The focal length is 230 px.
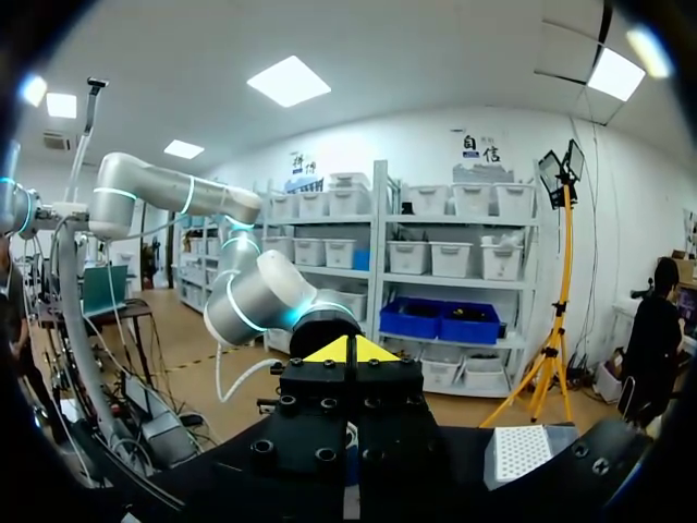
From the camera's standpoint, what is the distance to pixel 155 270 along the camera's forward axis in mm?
4136

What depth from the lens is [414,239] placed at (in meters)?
1.948

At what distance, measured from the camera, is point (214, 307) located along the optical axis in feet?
0.991

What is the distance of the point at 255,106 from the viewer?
2014 mm

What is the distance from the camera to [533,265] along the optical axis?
1.462 m

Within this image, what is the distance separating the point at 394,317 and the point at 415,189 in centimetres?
93.2

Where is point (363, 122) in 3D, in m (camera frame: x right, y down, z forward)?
(0.113, -1.480, 2.279)

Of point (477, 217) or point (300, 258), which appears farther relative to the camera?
point (300, 258)

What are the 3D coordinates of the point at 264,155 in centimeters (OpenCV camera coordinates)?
(-131.3, -146.5, 299.3)

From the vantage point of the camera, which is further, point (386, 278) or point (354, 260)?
point (354, 260)

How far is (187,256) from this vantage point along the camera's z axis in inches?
136.83

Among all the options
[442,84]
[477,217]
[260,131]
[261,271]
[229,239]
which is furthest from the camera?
[260,131]

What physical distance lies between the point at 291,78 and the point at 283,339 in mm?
2414

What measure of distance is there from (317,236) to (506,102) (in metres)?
2.477

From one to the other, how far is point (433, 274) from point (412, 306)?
16.45 inches

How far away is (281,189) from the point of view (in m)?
2.777

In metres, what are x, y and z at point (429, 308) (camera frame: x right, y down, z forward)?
(0.611, 0.433, 1.734)

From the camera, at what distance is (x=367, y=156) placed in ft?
7.401

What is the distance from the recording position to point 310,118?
2356 millimetres

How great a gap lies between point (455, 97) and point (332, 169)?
5.075ft

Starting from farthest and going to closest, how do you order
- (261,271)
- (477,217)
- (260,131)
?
(260,131) → (477,217) → (261,271)

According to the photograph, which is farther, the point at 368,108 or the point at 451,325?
the point at 368,108

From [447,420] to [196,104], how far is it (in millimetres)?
3757
